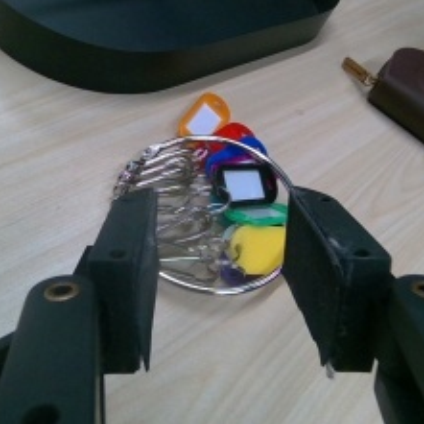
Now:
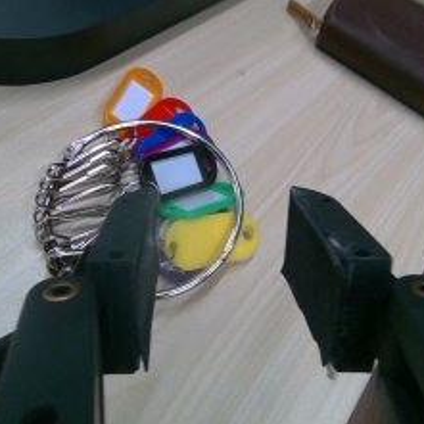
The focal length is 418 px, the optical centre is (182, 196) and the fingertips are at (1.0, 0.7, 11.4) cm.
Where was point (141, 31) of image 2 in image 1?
[215, 63]
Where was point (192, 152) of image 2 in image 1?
[258, 170]
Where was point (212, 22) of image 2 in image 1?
[275, 66]
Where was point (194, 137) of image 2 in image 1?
[259, 156]
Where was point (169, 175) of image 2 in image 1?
[238, 186]
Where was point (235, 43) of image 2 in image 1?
[295, 86]
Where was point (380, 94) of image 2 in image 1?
out of view
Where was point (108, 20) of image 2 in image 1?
[186, 47]
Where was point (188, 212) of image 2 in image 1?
[254, 219]
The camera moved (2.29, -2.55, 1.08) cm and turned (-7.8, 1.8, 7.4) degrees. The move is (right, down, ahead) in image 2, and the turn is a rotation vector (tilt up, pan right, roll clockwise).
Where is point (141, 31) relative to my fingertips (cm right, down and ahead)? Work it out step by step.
Same point in image 1: (215, 63)
Lens distortion: small
Without the rotation = (215, 63) rotated by (7.8, -1.8, -7.4) degrees = (181, -5)
Shift in x = 181 − 141 = 40 px
Pixels from centre = 181 − 182 = -1 px
Depth = (focal length × move right − pixels from centre × move ahead) ÷ shift = (418 × 2.29 − (-1) × 1.08) ÷ 40 = (957.22 − (-1.08)) ÷ 40 = 958.3 ÷ 40 = 24.0 cm
Right of the camera = (x − centre x) × depth ÷ focal length = (141 − 182) × 24.0 ÷ 418 = -2.4 cm
Down from the camera = (y − centre y) × depth ÷ focal length = (31 − 196) × 24.0 ÷ 418 = -9.5 cm
From the fingertips = (right, down, depth) − fingertips = (-2.4, -9.5, 24.0) − (1.0, 0.7, 11.4) = (-3.4, -10.2, 12.6) cm
Between the fingers? no
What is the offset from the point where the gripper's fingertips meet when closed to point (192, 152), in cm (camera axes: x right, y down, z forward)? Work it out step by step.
Same point in image 1: (258, 170)
Lens distortion: small
Without the rotation = (258, 170) rotated by (7.8, -1.8, -7.4) degrees = (238, 104)
Shift in y = 104 − 152 = -48 px
Pixels from centre = 104 − 196 = -92 px
Depth = (focal length × move down − pixels from centre × move ahead) ÷ shift = (418 × (-2.55) − (-92) × 1.08) ÷ (-48) = (-1065.9 − (-99.36)) ÷ (-48) = -966.54 ÷ (-48) = 20.1 cm
Right of the camera = (x − centre x) × depth ÷ focal length = (192 − 182) × 20.1 ÷ 418 = 0.5 cm
Down from the camera = (y − centre y) × depth ÷ focal length = (152 − 196) × 20.1 ÷ 418 = -2.1 cm
From the fingertips = (right, down, depth) − fingertips = (0.5, -2.1, 20.1) − (1.0, 0.7, 11.4) = (-0.5, -2.8, 8.7) cm
Between the fingers? no
